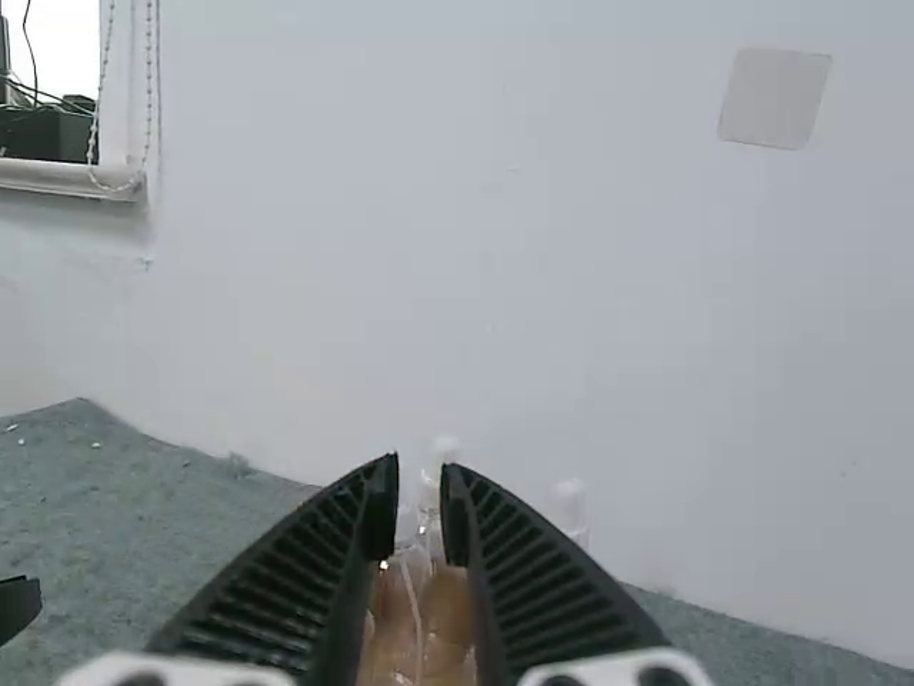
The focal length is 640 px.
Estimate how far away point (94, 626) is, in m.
0.47
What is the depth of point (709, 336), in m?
0.55
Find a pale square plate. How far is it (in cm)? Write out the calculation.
Pixel: (773, 99)
Edge pixels: (727, 89), (819, 105)
Size in pixels = sqrt((819 - 727)^2 + (105 - 89)^2) = 93 px
True size ≈ 7.0 cm
Distance = focal length * true size / size in pixels = 640 * 7.0 / 93 = 48.2 cm
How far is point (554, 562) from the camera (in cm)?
9.5
